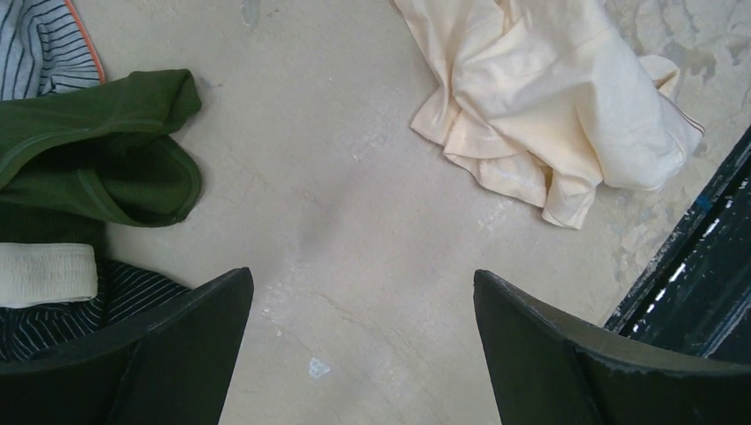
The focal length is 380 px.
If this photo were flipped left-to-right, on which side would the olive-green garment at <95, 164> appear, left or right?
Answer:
Right
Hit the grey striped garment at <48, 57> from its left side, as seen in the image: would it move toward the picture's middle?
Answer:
Yes
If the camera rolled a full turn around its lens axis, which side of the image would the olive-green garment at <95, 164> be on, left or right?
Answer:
Left
